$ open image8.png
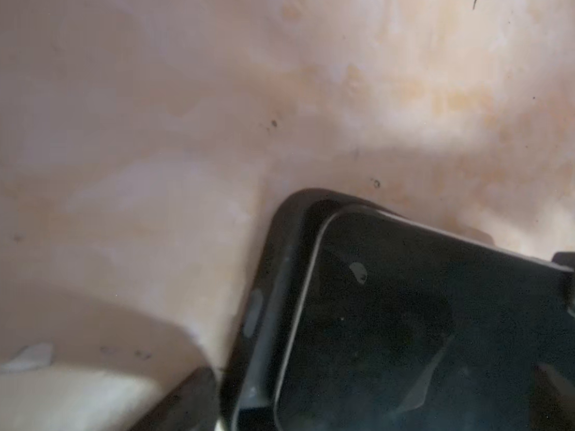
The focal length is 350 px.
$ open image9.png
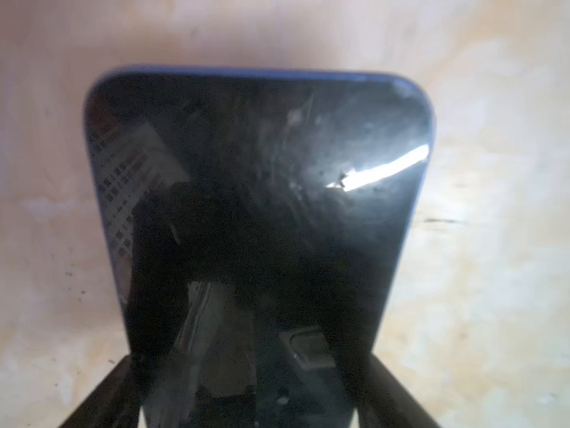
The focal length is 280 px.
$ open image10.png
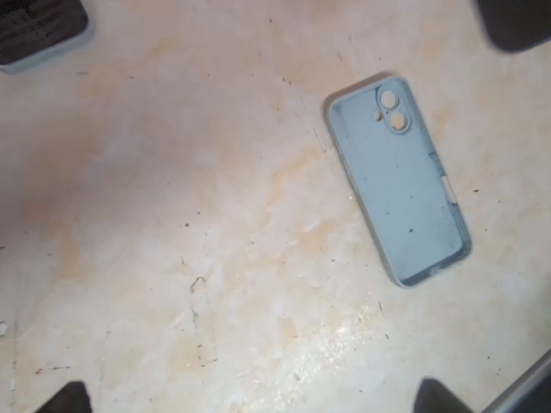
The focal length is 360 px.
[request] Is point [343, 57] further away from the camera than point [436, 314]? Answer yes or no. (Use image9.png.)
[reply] no
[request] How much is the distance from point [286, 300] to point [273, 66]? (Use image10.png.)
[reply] 168 mm
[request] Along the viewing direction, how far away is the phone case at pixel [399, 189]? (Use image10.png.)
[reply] 297 mm
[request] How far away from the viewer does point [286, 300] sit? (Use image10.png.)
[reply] 273 mm
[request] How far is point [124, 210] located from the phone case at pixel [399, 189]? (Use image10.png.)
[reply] 210 mm
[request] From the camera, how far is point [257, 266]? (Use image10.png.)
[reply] 270 mm
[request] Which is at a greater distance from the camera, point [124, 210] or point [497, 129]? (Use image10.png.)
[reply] point [497, 129]
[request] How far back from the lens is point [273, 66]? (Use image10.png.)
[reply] 285 mm
